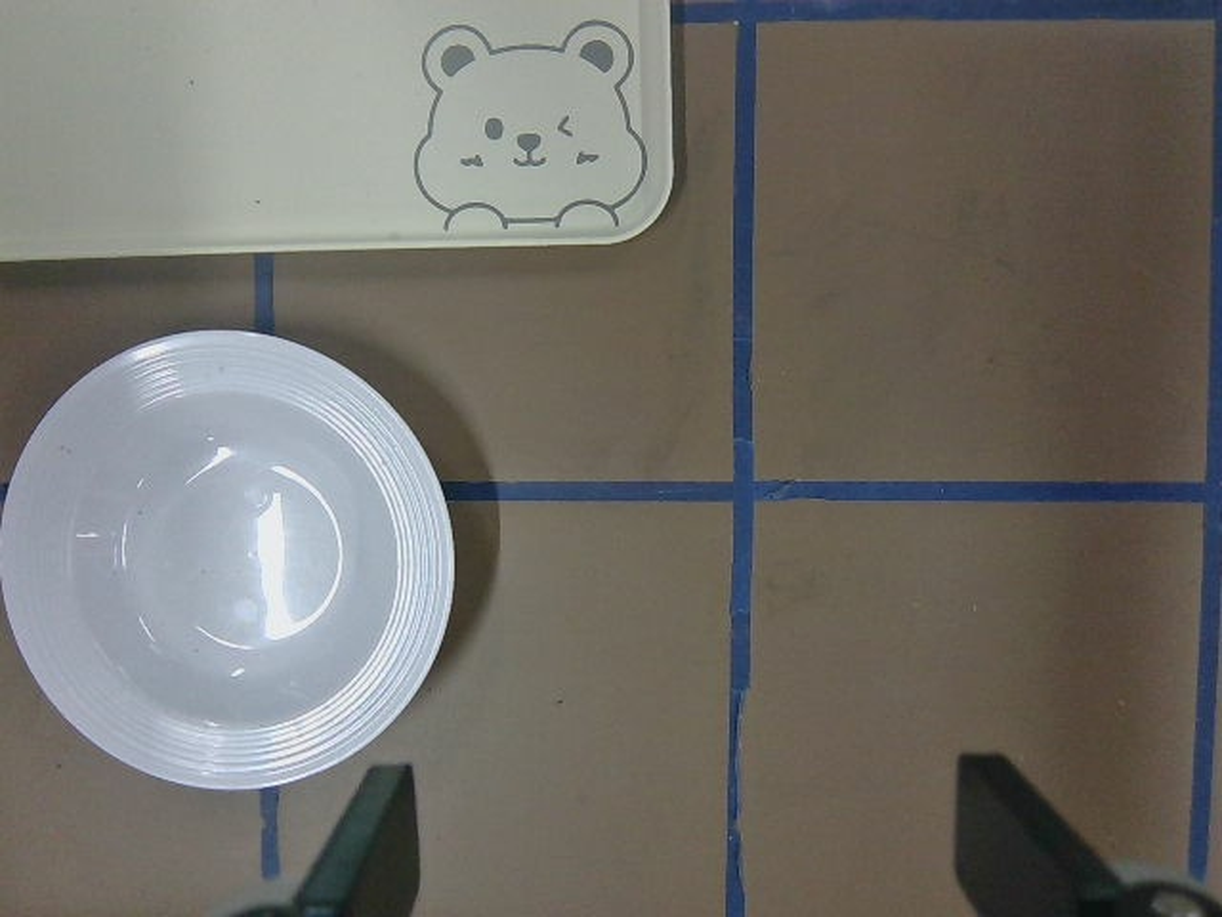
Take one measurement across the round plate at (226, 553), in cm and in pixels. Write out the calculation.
Actual size ≈ 22.5 cm
Opposite edges: (227, 331), (227, 789)
Apparent size = 789 − 331 = 458 px
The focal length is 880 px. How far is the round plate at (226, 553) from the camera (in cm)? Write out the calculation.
Depth = focal length × actual size ÷ apparent size = 880 × 22.5 ÷ 458 = 43.2 cm
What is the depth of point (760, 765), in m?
0.456
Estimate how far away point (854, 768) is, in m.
0.455
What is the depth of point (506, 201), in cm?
44.0
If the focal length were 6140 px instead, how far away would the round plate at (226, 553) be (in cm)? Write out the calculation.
Depth = focal length × actual size ÷ apparent size = 6140 × 22.5 ÷ 458 = 301.6 cm
